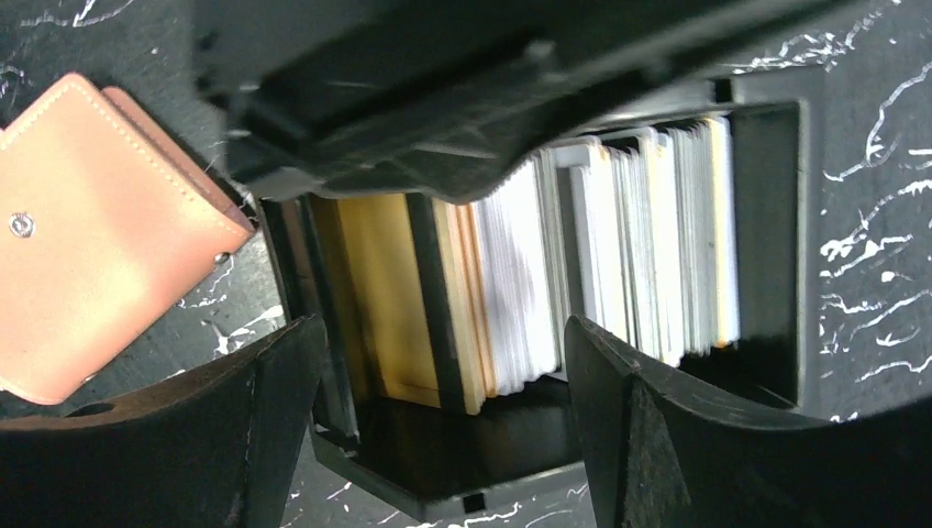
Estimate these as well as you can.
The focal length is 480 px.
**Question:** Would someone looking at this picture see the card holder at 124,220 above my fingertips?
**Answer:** yes

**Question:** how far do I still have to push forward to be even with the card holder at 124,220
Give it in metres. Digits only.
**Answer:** 0.043

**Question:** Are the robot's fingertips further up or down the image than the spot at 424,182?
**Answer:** down

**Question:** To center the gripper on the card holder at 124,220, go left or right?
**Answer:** left

